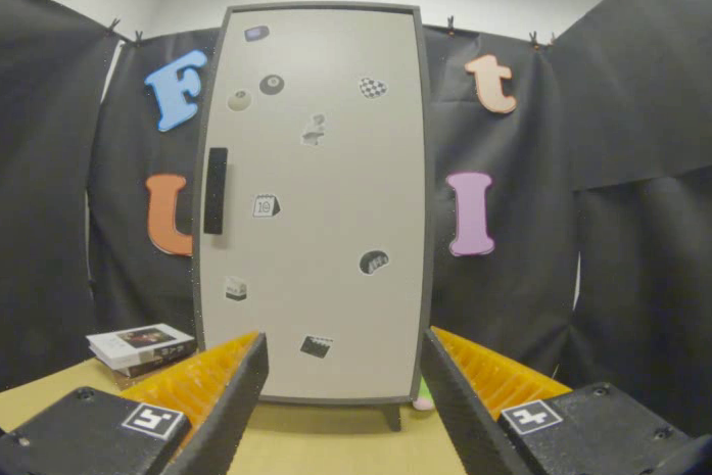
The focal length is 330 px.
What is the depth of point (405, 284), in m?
0.502
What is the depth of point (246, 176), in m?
0.505
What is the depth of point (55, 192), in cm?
84.2
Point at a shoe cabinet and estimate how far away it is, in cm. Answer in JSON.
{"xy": [314, 202], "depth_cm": 50.4}
